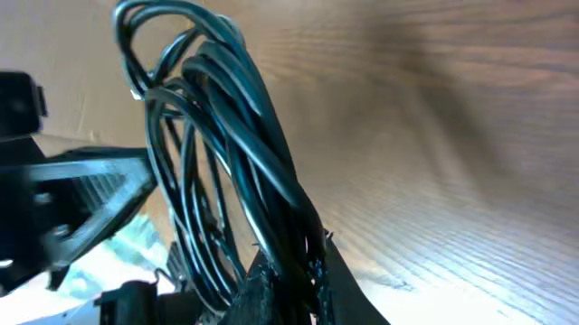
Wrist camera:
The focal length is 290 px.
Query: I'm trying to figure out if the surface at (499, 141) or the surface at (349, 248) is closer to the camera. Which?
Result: the surface at (499, 141)
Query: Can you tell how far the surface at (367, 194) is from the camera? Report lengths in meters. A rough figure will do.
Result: approximately 0.31 metres
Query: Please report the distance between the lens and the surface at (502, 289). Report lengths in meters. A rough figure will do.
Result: approximately 0.21 metres
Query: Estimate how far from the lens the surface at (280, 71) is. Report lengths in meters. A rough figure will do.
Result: approximately 0.47 metres
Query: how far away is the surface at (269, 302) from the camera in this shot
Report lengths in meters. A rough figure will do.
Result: approximately 0.06 metres
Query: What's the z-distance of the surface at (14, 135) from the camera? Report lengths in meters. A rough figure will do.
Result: approximately 0.18 metres
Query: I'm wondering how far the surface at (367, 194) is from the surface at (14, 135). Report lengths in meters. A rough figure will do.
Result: approximately 0.29 metres
